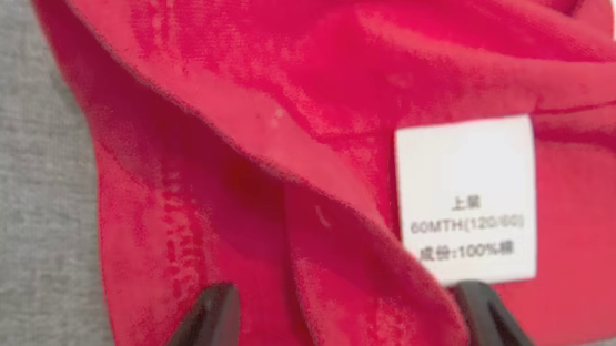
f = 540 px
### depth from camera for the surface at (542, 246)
Approximately 11.7 cm

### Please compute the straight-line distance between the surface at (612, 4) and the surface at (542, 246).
Approximately 7.3 cm

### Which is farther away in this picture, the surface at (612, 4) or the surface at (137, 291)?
The surface at (612, 4)

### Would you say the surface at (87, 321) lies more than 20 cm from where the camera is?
No

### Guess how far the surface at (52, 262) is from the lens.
Approximately 9.7 cm

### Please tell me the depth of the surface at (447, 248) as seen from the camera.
Approximately 10.3 cm

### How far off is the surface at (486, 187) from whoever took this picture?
Approximately 10.4 cm

